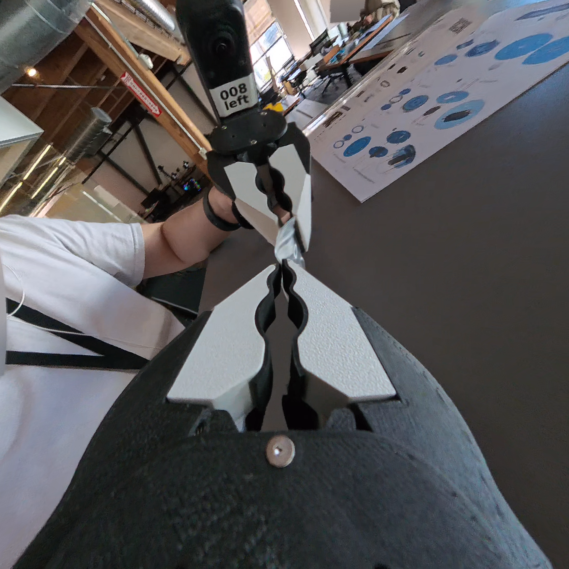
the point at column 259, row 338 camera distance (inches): 3.2
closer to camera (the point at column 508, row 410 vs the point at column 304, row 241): point at column 508, row 410
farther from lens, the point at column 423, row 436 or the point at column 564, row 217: point at column 564, row 217
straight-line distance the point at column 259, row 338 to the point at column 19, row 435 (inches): 10.9
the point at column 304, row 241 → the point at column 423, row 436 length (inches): 5.2
